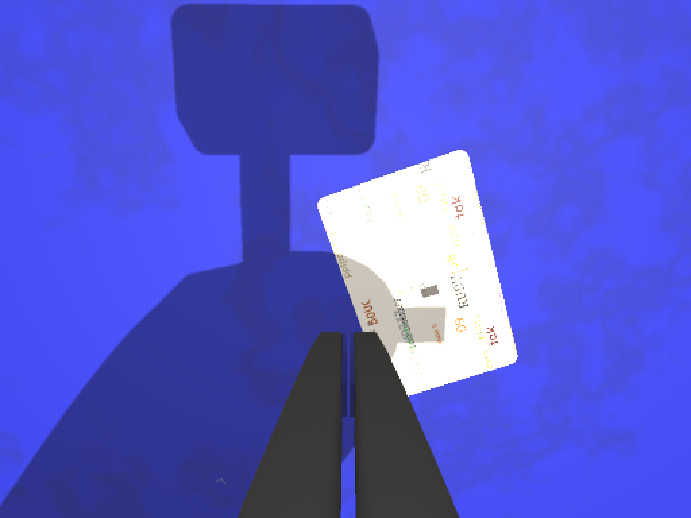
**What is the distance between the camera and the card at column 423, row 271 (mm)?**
I'd say 144 mm.

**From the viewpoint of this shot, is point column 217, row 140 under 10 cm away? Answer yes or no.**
No.

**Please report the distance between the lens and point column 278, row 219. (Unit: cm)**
Roughly 13.8 cm.

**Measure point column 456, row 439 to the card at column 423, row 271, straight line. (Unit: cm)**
Roughly 7.7 cm.

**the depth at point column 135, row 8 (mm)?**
Point column 135, row 8 sits about 119 mm away.

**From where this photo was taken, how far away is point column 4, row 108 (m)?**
Somewhere near 0.126 m.

